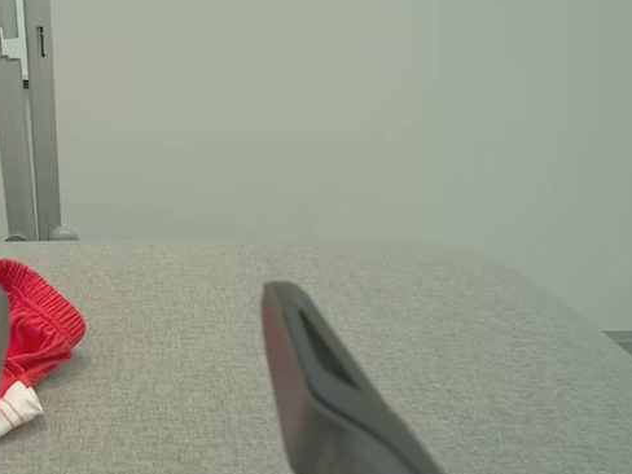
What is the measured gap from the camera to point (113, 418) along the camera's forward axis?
0.986 ft

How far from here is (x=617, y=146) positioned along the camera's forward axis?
97.4 cm

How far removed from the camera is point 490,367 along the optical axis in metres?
0.413

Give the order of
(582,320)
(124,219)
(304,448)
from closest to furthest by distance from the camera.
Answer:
(304,448) < (582,320) < (124,219)

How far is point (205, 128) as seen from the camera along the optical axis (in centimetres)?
81.4

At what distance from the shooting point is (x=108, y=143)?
2.577ft

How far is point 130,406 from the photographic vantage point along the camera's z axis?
0.312 meters

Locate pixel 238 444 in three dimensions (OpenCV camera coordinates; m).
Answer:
(-0.035, 0.099, 0.305)

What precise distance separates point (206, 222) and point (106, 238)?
0.452 feet

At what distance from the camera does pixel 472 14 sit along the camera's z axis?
850mm

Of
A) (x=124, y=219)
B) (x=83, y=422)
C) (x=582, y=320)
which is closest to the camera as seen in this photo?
(x=83, y=422)

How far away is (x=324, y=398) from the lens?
0.086 m

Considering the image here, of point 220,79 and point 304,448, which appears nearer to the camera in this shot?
point 304,448

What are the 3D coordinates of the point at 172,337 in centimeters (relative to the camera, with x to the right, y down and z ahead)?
(-8.3, 6.1, 37.7)

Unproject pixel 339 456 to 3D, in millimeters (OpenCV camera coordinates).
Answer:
(3, 27, 81)

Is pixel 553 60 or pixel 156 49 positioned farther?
pixel 553 60

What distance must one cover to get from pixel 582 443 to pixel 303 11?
584mm

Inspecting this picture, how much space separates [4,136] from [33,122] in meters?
0.041

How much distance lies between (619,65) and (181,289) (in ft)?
2.326

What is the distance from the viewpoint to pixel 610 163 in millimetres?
983

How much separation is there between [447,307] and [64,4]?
0.544 m

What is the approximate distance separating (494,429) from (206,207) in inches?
22.21

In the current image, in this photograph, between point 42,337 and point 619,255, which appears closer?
point 42,337
